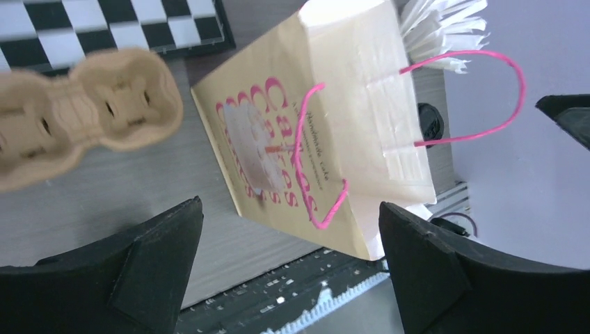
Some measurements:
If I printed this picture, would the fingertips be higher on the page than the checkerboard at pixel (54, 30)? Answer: No.
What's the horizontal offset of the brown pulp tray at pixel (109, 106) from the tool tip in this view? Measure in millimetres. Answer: Left by 218 millimetres.
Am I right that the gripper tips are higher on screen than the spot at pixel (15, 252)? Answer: Yes.
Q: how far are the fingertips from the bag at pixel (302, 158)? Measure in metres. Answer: 0.119 metres.
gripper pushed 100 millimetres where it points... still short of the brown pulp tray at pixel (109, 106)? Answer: Yes.
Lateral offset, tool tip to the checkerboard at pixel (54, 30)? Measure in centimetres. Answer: Left by 27.0 centimetres.
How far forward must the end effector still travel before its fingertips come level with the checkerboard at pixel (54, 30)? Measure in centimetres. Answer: 25.5 centimetres.
